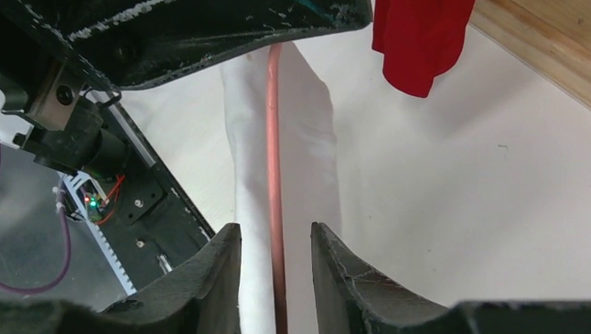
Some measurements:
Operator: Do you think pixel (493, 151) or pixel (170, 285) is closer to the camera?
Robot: Pixel (170, 285) is in front.
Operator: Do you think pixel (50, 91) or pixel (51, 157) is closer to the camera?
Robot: Pixel (50, 91) is in front.
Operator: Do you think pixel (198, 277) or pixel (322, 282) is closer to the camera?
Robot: Pixel (198, 277) is in front.
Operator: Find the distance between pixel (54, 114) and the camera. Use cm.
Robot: It's 11.8 cm away.
